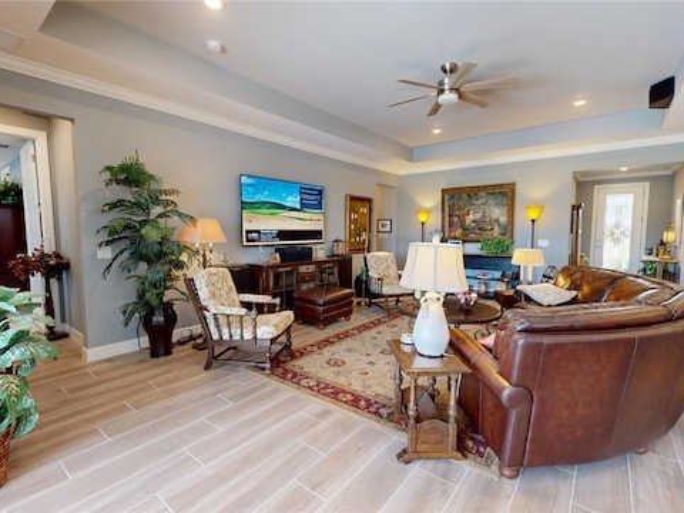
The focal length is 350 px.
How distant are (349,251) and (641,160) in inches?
194

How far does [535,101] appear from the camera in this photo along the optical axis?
4.45m

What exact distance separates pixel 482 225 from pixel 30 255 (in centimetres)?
703

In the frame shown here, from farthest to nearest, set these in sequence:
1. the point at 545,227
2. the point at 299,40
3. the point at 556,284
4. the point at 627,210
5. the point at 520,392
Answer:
the point at 627,210 → the point at 545,227 → the point at 556,284 → the point at 299,40 → the point at 520,392

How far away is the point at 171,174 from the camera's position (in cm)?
404

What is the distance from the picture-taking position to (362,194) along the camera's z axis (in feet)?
23.1

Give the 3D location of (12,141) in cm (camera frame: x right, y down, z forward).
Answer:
(-452, -157, 471)

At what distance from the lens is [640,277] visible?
3288 mm

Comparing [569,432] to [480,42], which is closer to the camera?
[569,432]

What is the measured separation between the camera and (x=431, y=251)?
6.97 ft

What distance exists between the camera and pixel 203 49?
10.4ft

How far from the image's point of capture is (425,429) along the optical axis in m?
2.09

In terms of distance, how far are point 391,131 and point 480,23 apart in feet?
10.0

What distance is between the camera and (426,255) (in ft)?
6.97

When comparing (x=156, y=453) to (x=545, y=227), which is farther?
(x=545, y=227)

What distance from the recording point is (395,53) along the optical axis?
127 inches

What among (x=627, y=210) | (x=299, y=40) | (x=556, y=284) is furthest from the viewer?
(x=627, y=210)

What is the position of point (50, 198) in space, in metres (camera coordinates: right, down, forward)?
(-3.50, -0.69, 4.14)

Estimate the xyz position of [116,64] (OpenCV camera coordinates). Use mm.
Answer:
(-1920, -1628, 2927)

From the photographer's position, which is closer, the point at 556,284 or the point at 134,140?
the point at 134,140

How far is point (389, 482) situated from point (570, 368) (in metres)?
1.12

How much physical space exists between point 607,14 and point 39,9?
397cm

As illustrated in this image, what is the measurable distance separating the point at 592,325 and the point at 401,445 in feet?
4.30
